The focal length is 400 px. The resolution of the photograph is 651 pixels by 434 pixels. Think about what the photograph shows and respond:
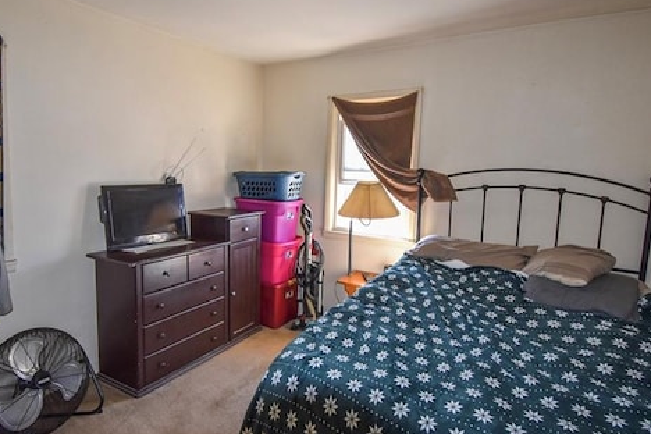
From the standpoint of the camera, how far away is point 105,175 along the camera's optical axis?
2508mm

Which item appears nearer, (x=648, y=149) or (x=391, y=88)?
(x=648, y=149)

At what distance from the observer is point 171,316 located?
2499mm

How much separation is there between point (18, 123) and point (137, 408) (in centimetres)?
173

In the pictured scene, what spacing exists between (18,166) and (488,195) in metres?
2.98

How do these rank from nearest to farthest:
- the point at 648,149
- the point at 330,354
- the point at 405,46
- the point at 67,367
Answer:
the point at 330,354 < the point at 67,367 < the point at 648,149 < the point at 405,46

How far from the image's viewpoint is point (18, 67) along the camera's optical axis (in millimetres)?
2025

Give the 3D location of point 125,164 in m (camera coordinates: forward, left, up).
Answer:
(2.63, 1.38, 0.36)

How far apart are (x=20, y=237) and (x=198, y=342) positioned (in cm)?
128

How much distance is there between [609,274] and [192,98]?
2.96 meters

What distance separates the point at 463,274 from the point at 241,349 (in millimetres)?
1696

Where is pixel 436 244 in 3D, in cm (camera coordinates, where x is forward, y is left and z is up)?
(271, -72, -18)

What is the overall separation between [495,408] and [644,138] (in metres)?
2.16

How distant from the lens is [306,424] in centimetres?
124

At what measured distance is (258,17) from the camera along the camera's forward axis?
98.7 inches

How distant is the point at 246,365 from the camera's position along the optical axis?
279cm

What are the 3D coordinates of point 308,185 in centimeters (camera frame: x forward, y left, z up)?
(370, 17, 29)

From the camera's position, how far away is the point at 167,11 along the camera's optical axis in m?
2.40

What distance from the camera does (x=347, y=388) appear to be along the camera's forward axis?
4.13ft

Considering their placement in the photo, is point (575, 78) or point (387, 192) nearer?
point (575, 78)

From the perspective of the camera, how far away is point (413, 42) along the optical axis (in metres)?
3.07

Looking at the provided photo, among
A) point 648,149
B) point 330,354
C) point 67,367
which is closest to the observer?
point 330,354

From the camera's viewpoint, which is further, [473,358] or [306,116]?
[306,116]
